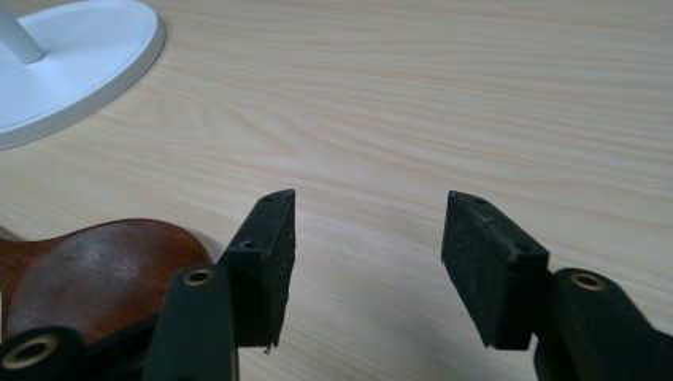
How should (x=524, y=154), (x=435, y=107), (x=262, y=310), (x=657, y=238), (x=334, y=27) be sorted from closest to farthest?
(x=262, y=310) → (x=657, y=238) → (x=524, y=154) → (x=435, y=107) → (x=334, y=27)

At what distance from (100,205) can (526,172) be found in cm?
22.1

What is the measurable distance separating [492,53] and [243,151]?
0.17m

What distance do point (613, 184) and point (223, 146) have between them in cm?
19.7

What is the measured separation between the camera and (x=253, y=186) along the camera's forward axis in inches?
7.13

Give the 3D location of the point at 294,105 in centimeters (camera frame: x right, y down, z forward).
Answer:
(-2.5, -5.4, 21.6)

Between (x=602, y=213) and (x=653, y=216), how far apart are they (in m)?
0.02

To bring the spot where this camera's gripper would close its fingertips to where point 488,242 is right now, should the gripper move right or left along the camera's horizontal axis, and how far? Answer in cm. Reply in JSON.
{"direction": "right", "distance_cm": 2.4}

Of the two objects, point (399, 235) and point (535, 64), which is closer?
point (399, 235)

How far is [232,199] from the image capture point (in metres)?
0.18

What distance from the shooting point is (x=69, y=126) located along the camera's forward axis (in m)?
0.24

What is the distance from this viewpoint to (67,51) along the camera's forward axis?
284mm

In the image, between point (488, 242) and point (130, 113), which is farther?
point (130, 113)

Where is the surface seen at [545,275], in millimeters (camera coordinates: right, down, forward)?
(41, 16, 67)

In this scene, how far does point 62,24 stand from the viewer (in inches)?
12.61

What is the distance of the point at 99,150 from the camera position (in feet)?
0.71

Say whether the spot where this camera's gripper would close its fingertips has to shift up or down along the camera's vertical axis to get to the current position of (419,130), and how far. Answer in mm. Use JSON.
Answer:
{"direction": "up", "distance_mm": 41}

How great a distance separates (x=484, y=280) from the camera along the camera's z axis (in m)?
0.07

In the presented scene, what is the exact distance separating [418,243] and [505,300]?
0.08m

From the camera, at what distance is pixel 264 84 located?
235 millimetres

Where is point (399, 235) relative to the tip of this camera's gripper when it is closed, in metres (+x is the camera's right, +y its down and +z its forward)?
(0.019, 0.011, 0.039)

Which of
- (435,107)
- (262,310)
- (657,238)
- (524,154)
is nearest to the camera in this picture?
(262,310)

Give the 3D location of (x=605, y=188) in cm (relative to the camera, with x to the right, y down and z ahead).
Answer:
(11.9, -0.1, 15.1)

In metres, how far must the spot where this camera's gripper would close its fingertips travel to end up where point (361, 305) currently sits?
0.04

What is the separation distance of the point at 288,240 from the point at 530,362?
0.09m

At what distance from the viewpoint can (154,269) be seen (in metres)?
0.14

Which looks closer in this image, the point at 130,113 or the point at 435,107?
the point at 435,107
